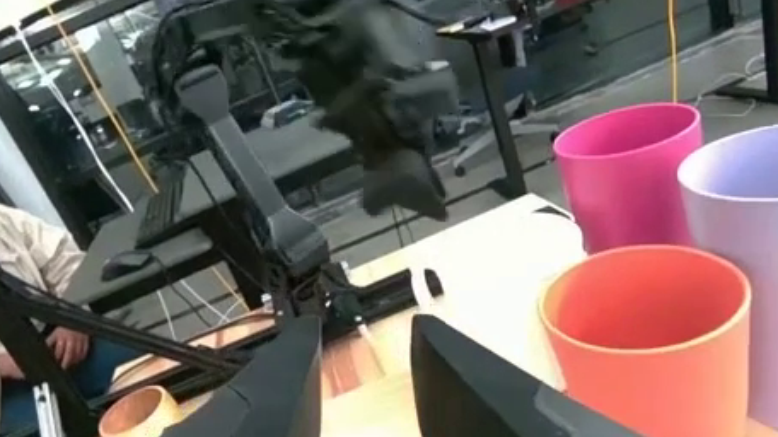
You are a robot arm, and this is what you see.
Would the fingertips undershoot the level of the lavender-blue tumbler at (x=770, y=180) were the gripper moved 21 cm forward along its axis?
no
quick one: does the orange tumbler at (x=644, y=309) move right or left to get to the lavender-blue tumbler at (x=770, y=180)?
right
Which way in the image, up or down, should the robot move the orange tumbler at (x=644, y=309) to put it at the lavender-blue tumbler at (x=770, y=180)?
up
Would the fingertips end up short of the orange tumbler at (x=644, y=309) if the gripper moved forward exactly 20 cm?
no
